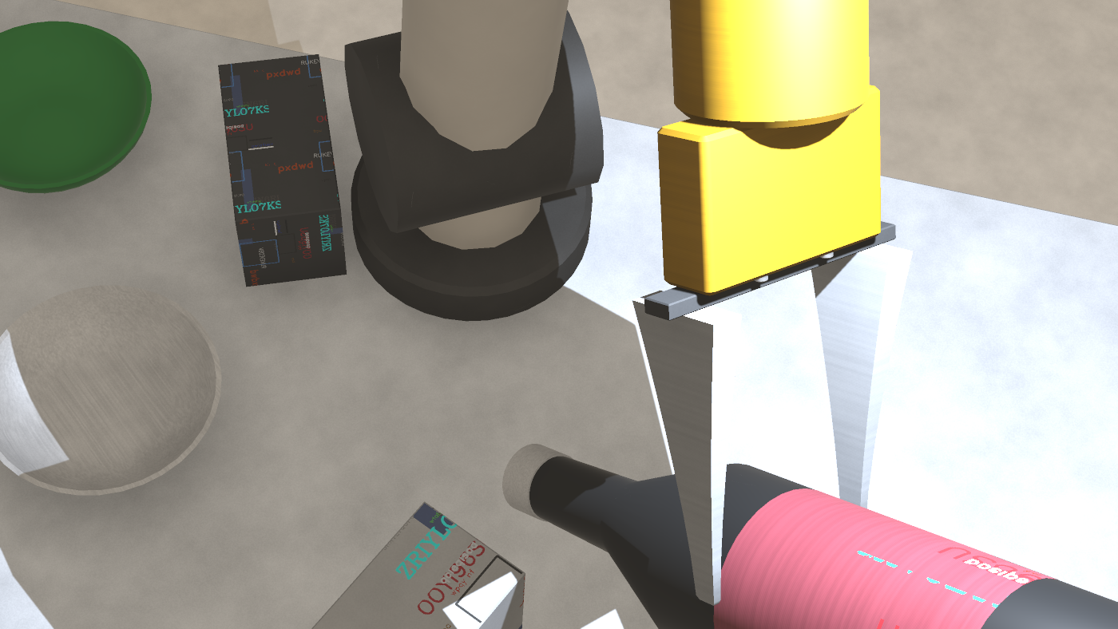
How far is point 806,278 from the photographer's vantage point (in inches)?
48.36

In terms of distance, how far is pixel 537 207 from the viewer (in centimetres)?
119.8

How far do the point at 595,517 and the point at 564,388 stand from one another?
0.354 metres

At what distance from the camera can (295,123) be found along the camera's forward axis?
3.895 feet

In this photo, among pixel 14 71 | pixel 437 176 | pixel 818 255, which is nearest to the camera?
pixel 818 255

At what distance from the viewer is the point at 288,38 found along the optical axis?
234.0cm

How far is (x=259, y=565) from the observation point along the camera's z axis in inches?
43.92

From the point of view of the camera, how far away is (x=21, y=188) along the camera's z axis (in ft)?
3.940

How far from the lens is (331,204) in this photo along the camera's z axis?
3.800ft

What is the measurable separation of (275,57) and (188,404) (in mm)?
261

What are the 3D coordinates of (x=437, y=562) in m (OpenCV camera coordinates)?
(-0.053, 0.109, 0.893)

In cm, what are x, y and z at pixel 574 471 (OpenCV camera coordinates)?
(0.7, 6.6, 85.2)

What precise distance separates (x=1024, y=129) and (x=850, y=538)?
65.64 inches

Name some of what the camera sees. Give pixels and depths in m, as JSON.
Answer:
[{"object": "bottle", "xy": [791, 556], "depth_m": 0.731}, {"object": "box", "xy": [282, 170], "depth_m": 1.169}]

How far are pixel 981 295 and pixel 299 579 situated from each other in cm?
44.0

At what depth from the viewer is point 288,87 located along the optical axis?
3.940ft

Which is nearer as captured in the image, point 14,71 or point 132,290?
point 132,290

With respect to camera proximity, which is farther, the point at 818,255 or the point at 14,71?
the point at 14,71
